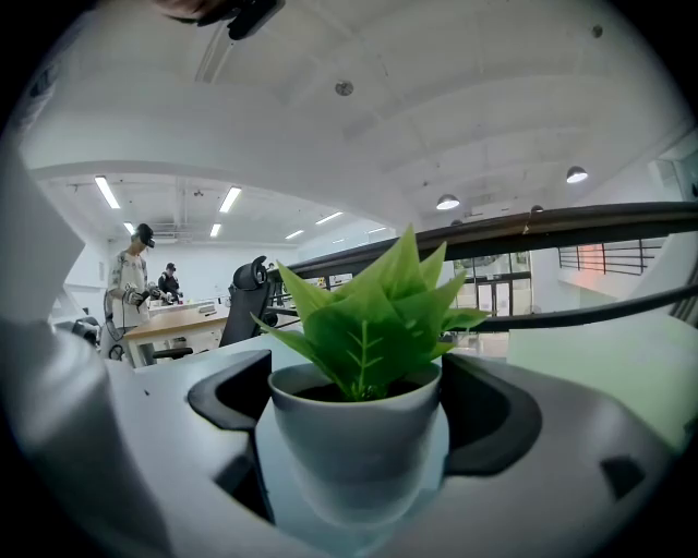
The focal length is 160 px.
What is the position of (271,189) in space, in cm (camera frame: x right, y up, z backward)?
(-106.3, 111.3, -183.9)

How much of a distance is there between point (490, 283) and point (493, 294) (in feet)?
1.463

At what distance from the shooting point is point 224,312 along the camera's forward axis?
1111 millimetres

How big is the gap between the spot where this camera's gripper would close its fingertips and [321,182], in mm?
2890

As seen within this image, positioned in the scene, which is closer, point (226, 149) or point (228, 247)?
point (226, 149)

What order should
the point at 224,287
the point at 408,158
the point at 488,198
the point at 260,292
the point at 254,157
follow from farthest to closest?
the point at 224,287 → the point at 488,198 → the point at 408,158 → the point at 254,157 → the point at 260,292

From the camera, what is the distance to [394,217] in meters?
4.535

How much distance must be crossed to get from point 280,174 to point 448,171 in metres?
4.175

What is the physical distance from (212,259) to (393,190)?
21.946 feet

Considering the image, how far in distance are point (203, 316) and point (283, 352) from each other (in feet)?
3.694

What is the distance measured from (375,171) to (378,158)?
1.159 feet

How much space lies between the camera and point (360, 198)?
3.286 m

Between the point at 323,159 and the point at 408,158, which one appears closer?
the point at 323,159

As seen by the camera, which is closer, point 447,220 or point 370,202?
point 370,202

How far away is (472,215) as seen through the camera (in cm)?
480.5

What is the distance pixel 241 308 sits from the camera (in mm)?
756

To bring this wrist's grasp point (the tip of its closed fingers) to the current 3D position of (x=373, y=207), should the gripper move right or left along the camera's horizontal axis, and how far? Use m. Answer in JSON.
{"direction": "right", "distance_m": 0.468}

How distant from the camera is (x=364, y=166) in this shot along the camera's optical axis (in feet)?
10.938

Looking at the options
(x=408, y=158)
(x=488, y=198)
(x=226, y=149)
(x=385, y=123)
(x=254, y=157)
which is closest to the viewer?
(x=226, y=149)

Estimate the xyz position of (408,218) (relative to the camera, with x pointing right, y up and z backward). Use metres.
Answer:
(1.891, 1.990, -5.390)

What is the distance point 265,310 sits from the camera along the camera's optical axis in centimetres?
63.3

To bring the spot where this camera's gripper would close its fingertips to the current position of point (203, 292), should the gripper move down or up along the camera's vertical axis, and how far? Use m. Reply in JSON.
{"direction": "down", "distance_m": 0.558}

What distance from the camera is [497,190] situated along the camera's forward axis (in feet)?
13.040

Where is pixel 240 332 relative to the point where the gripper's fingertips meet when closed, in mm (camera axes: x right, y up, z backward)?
(-523, -215, -551)

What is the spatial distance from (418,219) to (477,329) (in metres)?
6.494

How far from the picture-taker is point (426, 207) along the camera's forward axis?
18.326 ft

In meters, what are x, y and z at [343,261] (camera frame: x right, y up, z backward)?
(-0.035, 0.047, -0.523)
